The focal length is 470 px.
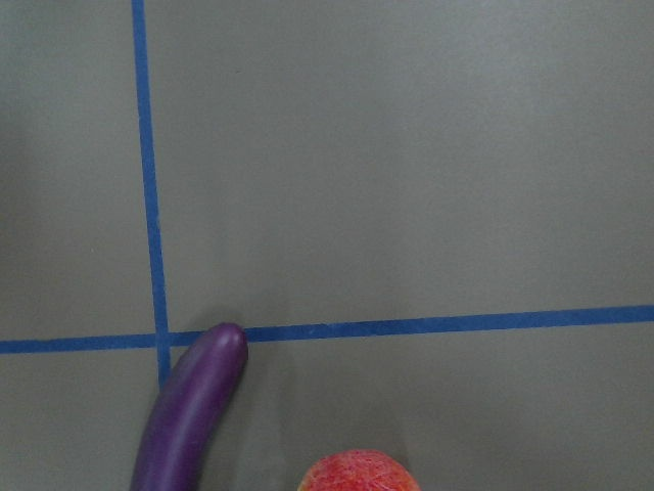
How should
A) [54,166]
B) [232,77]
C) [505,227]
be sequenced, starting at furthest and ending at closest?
1. [54,166]
2. [232,77]
3. [505,227]

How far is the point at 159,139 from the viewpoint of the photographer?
0.344 metres

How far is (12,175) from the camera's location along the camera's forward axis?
366 millimetres

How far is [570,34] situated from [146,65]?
29.1 cm

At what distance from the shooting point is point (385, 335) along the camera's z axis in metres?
0.311

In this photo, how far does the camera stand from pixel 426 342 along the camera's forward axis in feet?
1.004

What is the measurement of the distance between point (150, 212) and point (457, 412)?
252mm

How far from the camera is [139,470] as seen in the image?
11.85 inches

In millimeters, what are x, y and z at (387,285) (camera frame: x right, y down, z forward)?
(40, 28, 311)

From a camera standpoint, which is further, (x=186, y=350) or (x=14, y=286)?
(x=14, y=286)

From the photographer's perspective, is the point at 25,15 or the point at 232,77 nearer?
the point at 232,77

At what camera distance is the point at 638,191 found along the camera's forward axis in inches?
11.24

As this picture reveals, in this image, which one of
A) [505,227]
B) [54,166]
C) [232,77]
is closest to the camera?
[505,227]

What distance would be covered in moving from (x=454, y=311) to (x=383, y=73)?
16.4 cm

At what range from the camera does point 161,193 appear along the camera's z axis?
34.2 centimetres

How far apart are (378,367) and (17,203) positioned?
0.988 ft

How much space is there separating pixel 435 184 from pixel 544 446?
0.177 m

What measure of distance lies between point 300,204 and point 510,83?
0.156 m

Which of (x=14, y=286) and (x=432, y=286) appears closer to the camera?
(x=432, y=286)

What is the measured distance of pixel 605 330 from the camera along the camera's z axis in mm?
287

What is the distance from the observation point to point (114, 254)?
34.8 centimetres

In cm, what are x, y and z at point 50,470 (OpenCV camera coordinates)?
(-20.9, 17.0, 35.3)

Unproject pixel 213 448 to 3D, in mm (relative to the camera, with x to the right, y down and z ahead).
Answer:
(-80, 143, 330)
